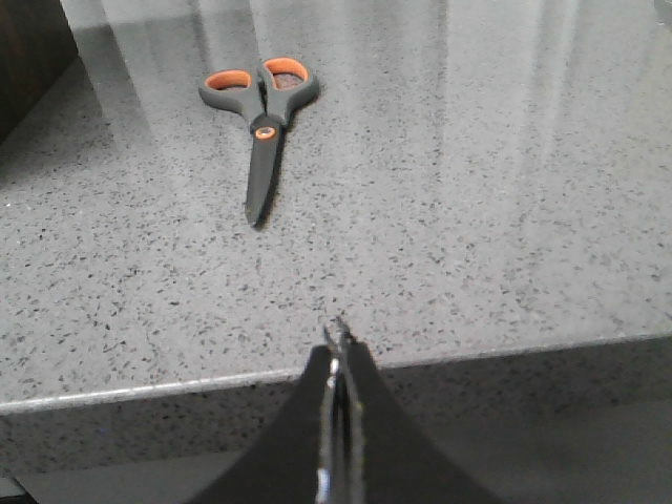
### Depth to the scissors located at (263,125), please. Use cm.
30.0 cm from the camera.

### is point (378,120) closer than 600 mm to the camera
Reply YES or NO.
YES

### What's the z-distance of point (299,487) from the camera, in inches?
Roughly 2.5 in.

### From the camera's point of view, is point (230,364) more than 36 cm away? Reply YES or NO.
NO

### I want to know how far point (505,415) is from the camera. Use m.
Its depth is about 0.178 m.

